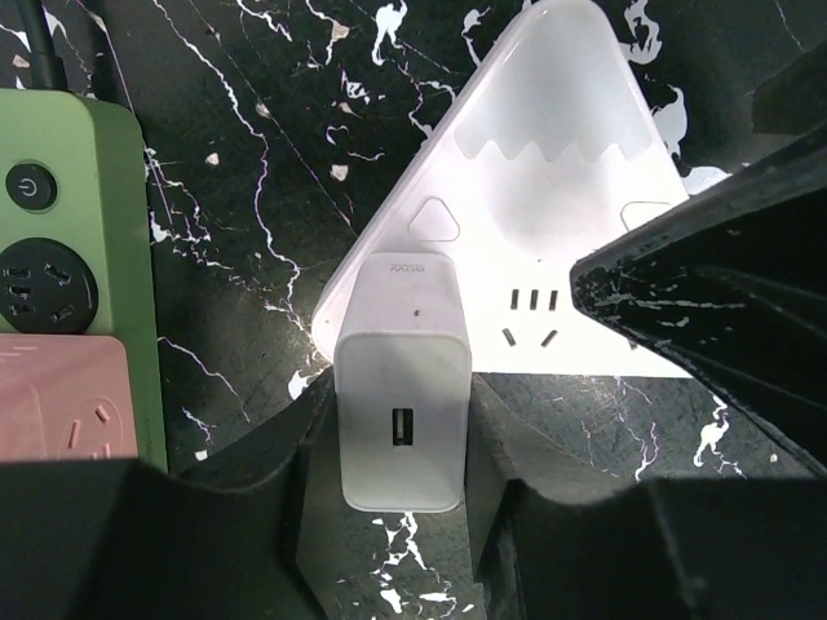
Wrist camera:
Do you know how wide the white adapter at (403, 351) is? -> 1.2 in.
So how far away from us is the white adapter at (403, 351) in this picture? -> 4.5 in.
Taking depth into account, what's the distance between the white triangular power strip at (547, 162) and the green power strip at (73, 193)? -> 6.1 in.
